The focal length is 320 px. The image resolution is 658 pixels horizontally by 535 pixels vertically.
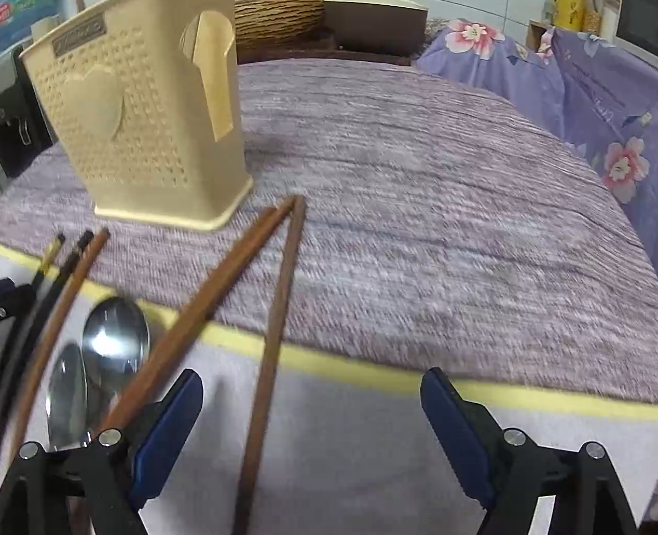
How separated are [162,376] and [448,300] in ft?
0.478

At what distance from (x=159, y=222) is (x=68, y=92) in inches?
4.49

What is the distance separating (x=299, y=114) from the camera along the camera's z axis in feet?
1.031

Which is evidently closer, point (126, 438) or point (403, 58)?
point (126, 438)

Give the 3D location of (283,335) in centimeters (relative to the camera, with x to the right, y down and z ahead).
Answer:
(-2.1, 3.2, 14.6)

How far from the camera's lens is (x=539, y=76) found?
548mm

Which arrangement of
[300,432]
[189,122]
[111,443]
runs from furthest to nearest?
[189,122], [300,432], [111,443]

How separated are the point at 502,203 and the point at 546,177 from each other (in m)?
0.095

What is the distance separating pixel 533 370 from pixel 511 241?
0.093 m

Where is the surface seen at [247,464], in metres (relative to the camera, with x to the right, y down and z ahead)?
(-0.031, 0.078, 0.106)

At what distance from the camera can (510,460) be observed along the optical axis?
59 millimetres

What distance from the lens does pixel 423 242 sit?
188mm

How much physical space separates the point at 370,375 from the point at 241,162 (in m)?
0.159

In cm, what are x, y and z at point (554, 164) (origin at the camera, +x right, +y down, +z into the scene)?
(24.8, -11.6, 27.3)

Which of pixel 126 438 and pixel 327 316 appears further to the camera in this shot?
pixel 327 316

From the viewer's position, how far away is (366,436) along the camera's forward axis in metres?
0.115

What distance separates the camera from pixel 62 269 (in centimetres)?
16.5

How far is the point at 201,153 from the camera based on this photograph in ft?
0.516

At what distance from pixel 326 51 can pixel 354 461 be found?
0.756 meters

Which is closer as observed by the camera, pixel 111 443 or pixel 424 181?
pixel 111 443

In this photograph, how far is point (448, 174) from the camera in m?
0.239

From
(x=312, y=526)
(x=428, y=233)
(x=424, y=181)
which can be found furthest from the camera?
(x=424, y=181)

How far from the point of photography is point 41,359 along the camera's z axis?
0.123 metres
